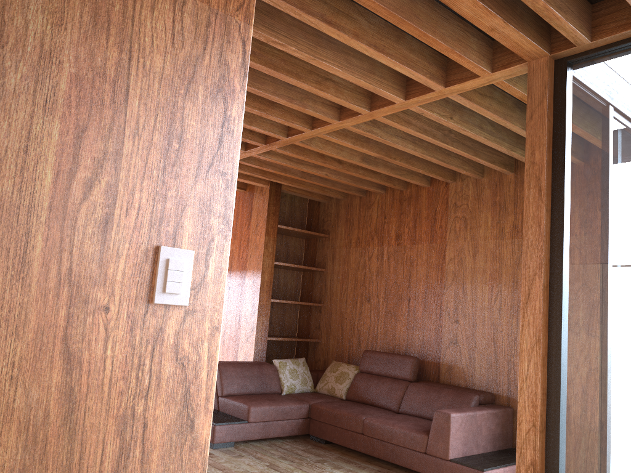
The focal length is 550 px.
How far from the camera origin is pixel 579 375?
2251 millimetres

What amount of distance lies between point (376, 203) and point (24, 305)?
4.67 m

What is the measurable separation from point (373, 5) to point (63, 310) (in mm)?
1718

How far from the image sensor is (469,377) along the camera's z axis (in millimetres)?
4428

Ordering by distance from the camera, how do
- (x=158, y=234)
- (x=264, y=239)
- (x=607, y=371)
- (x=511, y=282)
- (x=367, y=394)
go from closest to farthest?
(x=158, y=234) → (x=607, y=371) → (x=511, y=282) → (x=367, y=394) → (x=264, y=239)

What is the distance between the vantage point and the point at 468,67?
2656 mm

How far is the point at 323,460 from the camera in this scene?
3.96 metres

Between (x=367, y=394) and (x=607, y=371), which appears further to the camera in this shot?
(x=367, y=394)

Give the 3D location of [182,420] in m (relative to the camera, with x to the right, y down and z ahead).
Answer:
(-0.31, 0.40, 1.21)

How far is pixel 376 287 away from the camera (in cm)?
535

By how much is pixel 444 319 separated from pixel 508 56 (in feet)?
8.49

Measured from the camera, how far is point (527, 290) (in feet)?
7.84

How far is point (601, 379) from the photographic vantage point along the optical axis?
7.17ft

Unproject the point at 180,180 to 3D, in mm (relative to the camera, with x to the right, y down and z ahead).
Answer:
(-324, -133, 1231)

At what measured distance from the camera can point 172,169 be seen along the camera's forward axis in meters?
1.22

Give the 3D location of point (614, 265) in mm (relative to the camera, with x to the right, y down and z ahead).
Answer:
(1174, 106, 2214)

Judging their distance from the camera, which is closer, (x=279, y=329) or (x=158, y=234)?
(x=158, y=234)

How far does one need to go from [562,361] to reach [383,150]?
234 centimetres

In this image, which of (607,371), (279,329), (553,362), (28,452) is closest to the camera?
(28,452)

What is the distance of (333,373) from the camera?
5.12 m

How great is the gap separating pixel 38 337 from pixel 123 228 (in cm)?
26

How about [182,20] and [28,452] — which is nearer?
[28,452]

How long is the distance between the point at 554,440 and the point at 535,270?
0.71 metres
